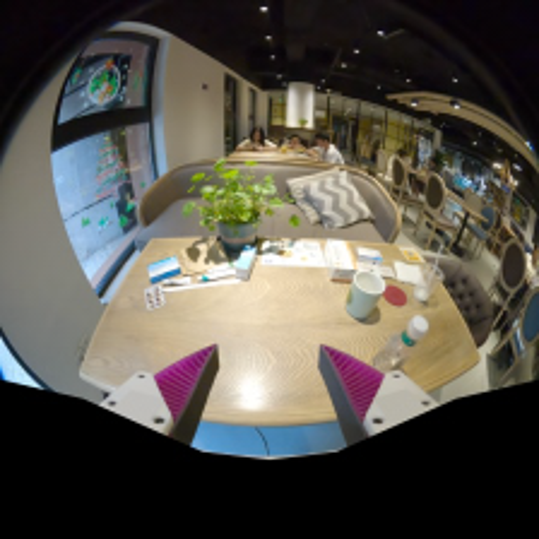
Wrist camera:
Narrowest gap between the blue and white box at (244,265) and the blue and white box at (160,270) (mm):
175 mm
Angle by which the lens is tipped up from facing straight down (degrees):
50 degrees
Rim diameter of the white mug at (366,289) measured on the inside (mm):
78 mm
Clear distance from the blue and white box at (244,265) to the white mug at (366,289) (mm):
273 mm
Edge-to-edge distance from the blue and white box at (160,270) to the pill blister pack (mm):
18 mm
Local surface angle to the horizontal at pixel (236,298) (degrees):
0 degrees
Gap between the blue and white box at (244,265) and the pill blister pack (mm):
214 mm
